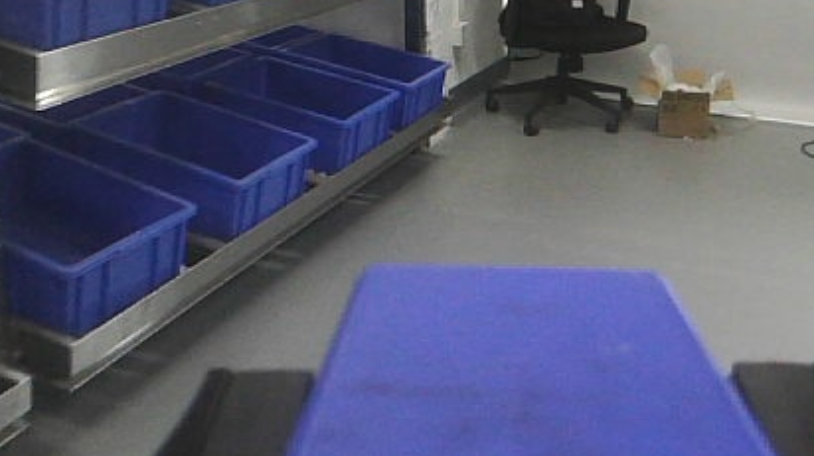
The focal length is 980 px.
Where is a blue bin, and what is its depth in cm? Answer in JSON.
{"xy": [236, 154], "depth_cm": 245.8}
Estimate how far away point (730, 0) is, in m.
3.764
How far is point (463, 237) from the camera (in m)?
2.696
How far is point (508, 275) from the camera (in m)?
0.119
